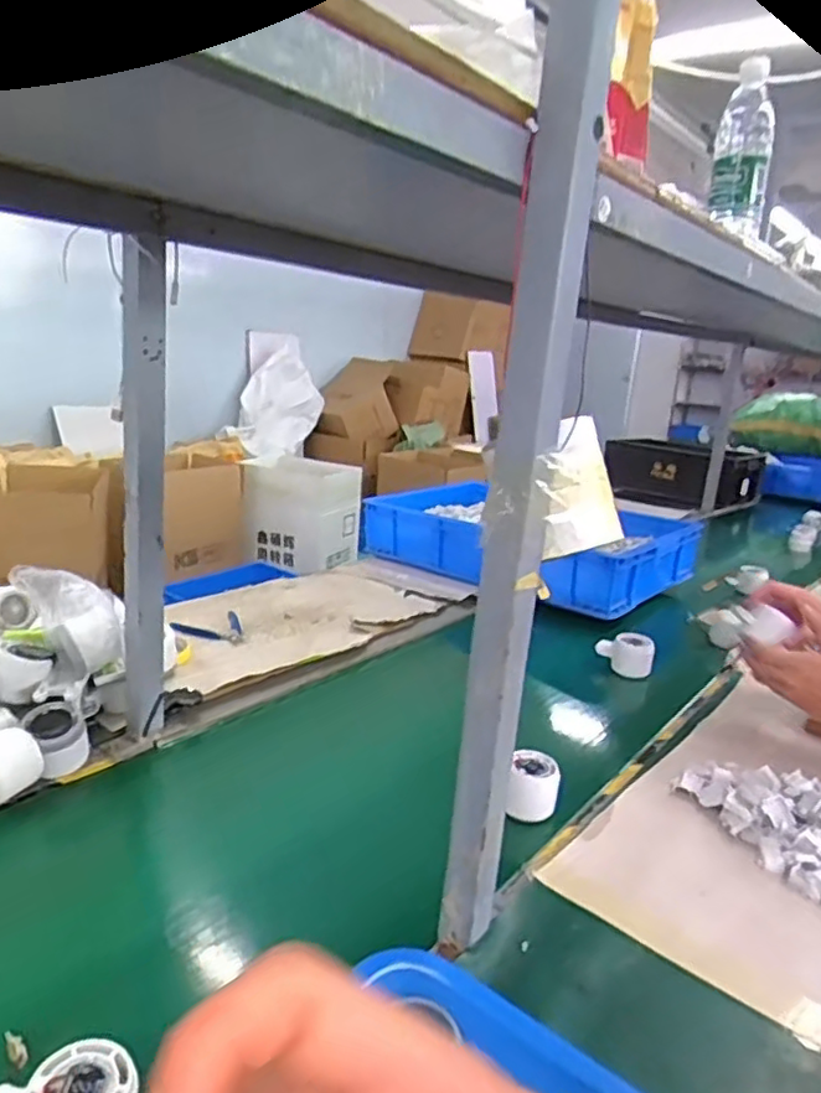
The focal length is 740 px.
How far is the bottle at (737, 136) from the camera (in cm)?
96.7
